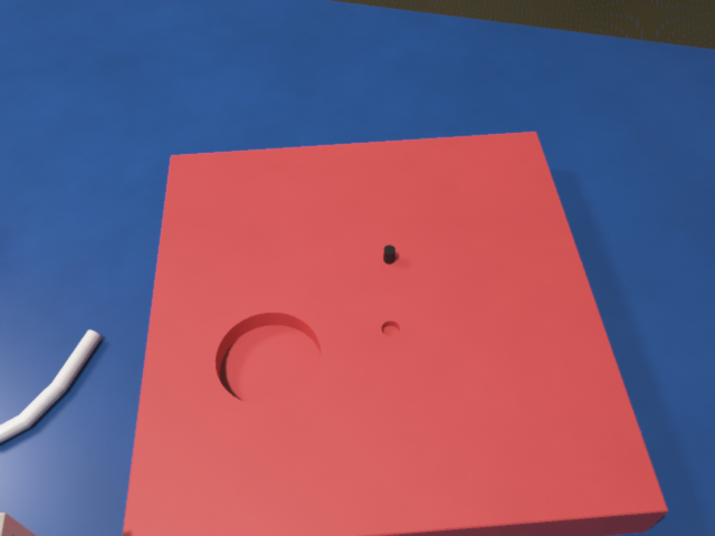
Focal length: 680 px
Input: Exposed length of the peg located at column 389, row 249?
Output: About 8 millimeters.
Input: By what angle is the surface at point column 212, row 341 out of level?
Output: About 1 deg.
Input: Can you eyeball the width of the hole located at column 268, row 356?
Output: About 44 millimeters.
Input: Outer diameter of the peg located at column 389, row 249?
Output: About 5 millimeters.
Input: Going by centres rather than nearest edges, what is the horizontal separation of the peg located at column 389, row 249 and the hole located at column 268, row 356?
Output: About 72 millimeters.
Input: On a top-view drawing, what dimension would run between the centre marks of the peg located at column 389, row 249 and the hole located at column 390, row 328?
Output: About 37 millimeters.
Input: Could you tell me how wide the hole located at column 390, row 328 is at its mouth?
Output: About 8 millimeters.
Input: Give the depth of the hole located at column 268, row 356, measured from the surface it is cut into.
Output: About 10 millimeters.
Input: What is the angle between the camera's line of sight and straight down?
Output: About 37 deg.
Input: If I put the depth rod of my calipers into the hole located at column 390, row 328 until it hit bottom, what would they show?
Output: About 4 millimeters.
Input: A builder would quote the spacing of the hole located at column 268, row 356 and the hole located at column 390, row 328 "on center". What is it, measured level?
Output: About 53 millimeters.
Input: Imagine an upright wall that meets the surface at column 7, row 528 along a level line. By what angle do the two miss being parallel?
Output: About 1 deg.
